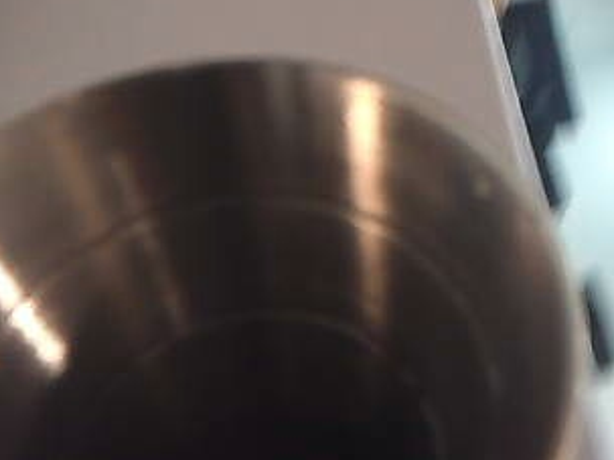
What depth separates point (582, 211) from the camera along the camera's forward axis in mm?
3598

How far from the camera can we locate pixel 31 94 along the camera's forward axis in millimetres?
502

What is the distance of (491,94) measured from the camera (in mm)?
438

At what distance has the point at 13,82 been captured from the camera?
504mm

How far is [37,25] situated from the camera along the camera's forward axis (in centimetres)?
49.7

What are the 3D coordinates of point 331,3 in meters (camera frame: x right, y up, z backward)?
(0.012, 0.114, -0.454)

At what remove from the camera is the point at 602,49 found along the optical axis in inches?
143.09

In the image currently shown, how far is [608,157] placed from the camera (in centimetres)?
359.4

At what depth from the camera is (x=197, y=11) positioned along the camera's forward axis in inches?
18.62

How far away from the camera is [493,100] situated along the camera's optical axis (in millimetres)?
438
